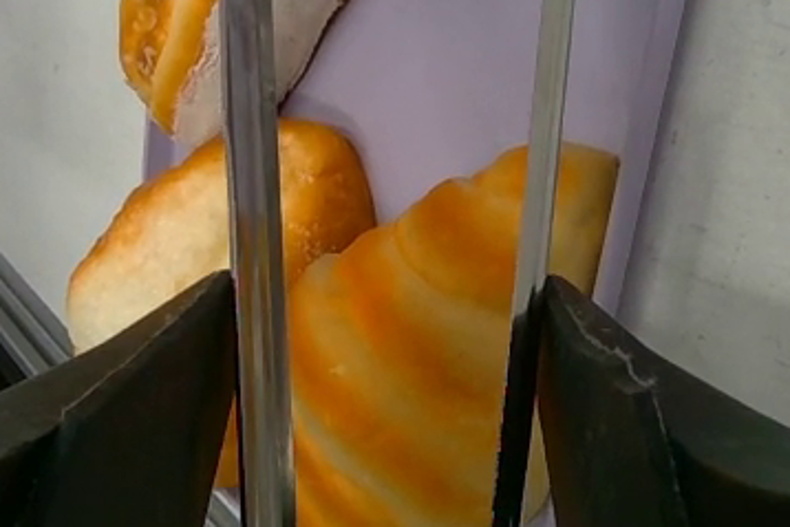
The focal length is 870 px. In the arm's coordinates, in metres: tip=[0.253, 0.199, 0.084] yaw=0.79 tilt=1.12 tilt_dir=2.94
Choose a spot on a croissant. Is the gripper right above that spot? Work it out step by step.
Croissant: at (400, 318)
Spot straight below the gripper: (594, 272)
Error right in the picture ≈ -0.028 m
Error up in the picture ≈ -0.010 m
Picture right, in the arm's axes = (cos(yaw), sin(yaw)) = (cos(0.79), sin(0.79)) = (0.704, 0.710)
Picture up, in the arm's axes = (-sin(yaw), cos(yaw)) = (-0.710, 0.704)
Move = error right × picture right + error up × picture up = -0.028 × (0.704, 0.710) + (-0.010) × (-0.710, 0.704) = (-0.013, -0.027) m
Target = tip + move = (0.253, 0.199) + (-0.013, -0.027) = (0.240, 0.172) m
Length of the move = √((-0.013)² + (-0.027)²) = 0.030 m
Lined up (within 0.02 m)? 0.030 ≥ 0.02, so no
